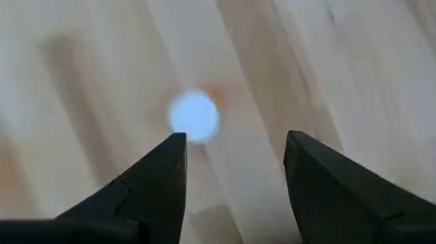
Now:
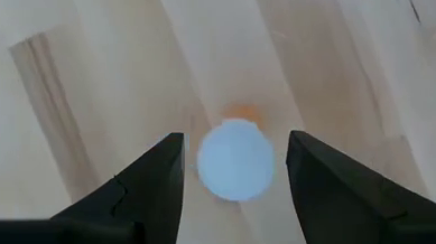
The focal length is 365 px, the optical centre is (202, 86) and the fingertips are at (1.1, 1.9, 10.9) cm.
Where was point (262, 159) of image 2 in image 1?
[212, 115]
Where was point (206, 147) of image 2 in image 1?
[181, 110]
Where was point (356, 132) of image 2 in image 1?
[292, 104]
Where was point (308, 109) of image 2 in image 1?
[257, 87]
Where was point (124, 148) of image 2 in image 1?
[126, 121]
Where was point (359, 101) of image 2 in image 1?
[293, 82]
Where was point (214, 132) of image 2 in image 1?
[188, 102]
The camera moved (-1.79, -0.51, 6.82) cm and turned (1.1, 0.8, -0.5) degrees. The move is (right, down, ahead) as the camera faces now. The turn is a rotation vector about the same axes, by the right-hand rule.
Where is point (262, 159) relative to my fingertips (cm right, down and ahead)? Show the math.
Match in image 1: (212, 115)
Lens distortion: small
Without the rotation = (212, 115) rotated by (-1.1, -0.8, 0.5) degrees = (207, 122)
Shift in x = 207 - 262 = -55 px
Pixels from centre = 207 - 202 = 5 px
Depth = (focal length * move right - pixels from centre * move ahead) / shift = (365 * (-1.79) - 5 * 6.82) / (-55) = (-653.35 - 34.1) / (-55) = -687.45 / (-55) = 12.5 cm
Right of the camera = (x - centre x) * depth / focal length = (262 - 202) * 12.5 / 365 = 2.1 cm
Down from the camera = (y - centre y) * depth / focal length = (159 - 86) * 12.5 / 365 = 2.5 cm
From the fingertips = (right, down, depth) - fingertips = (2.1, 2.5, 12.5) - (1.1, 1.9, 10.9) = (1.0, 0.6, 1.6) cm
Between the fingers? maybe
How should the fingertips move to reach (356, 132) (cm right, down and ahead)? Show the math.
Match in image 1: (292, 104)
Lens distortion: small
Without the rotation = (292, 104) rotated by (-1.1, -0.8, 0.5) degrees = (287, 112)
Shift in x = 287 - 356 = -69 px
Pixels from centre = 287 - 202 = 85 px
Depth = (focal length * move right - pixels from centre * move ahead) / shift = (365 * (-1.79) - 85 * 6.82) / (-69) = (-653.35 - 579.7) / (-69) = -1233.05 / (-69) = 17.9 cm
Right of the camera = (x - centre x) * depth / focal length = (356 - 202) * 17.9 / 365 = 7.6 cm
Down from the camera = (y - centre y) * depth / focal length = (132 - 86) * 17.9 / 365 = 2.3 cm
From the fingertips = (right, down, depth) - fingertips = (7.6, 2.3, 17.9) - (1.1, 1.9, 10.9) = (6.5, 0.4, 7.0) cm
Between the fingers? no
